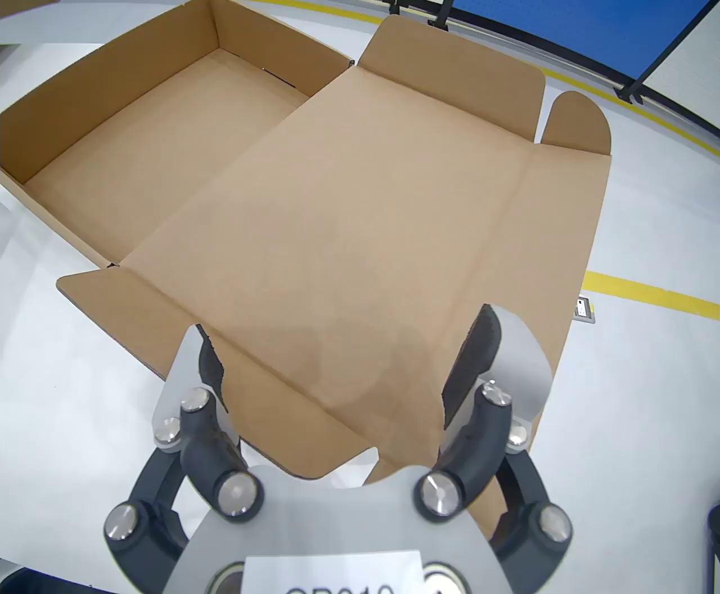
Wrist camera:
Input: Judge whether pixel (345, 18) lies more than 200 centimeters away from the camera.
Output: No.
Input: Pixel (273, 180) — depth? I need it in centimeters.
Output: It's 20.1 centimeters away.
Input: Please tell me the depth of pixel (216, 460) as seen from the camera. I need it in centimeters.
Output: The depth is 6.3 centimeters.
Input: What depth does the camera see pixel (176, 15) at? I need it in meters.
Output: 0.272 meters or so.
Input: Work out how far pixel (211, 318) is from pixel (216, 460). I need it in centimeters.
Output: Approximately 11.2 centimeters.
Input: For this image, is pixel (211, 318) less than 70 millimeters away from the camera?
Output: No.
